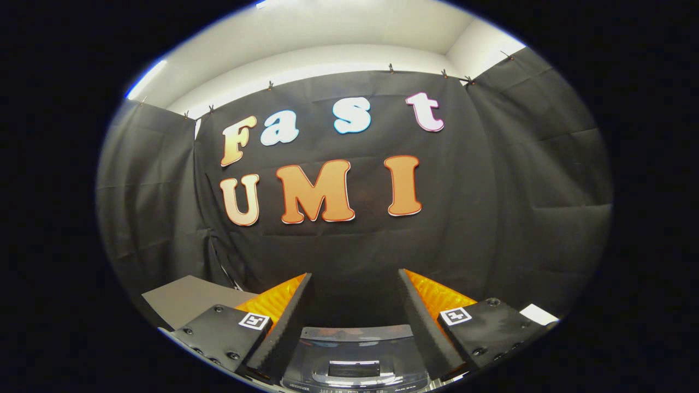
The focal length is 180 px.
What depth would a depth sensor at the camera report for the spot at [423, 203], in cm?

The scene depth at the spot at [423, 203] is 79.7 centimeters.

How far apart are the spot at [423, 203] and the black cloth wall at [355, 245] in real space, point to point, in cm?

The real-world distance between the spot at [423, 203] and the black cloth wall at [355, 245] is approximately 39.9 centimeters.

Give the depth of the black cloth wall at [355, 245] relative to the camera. Measure in cm.

The range from the camera to the black cloth wall at [355, 245] is 83.9 centimeters.

I'd like the distance from the camera to the spot at [361, 271]. Measure in cm.

The camera is separated from the spot at [361, 271] by 84.4 centimeters.

What's the depth of the spot at [252, 121] in this frame, in cm?

Relative to the camera, the spot at [252, 121] sits at a depth of 89.7 centimeters.

Tell me how far into the scene the spot at [467, 183] sits, measured from the camera. Measure in cm.

From the viewpoint of this photo, the spot at [467, 183] is 76.9 centimeters away.

